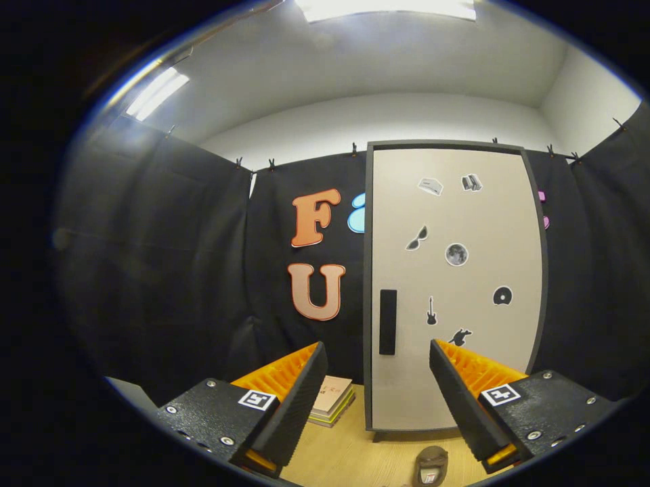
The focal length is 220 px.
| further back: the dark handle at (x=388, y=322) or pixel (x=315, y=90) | Pixel (x=315, y=90) |
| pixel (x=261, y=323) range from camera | 1.097 metres |
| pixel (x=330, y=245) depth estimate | 1.028 metres |
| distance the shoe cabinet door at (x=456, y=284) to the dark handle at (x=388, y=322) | 0.143 metres |
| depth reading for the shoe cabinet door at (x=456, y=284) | 0.327 metres |
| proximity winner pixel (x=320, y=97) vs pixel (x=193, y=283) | Pixel (x=193, y=283) |
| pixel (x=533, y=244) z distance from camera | 0.277 metres |
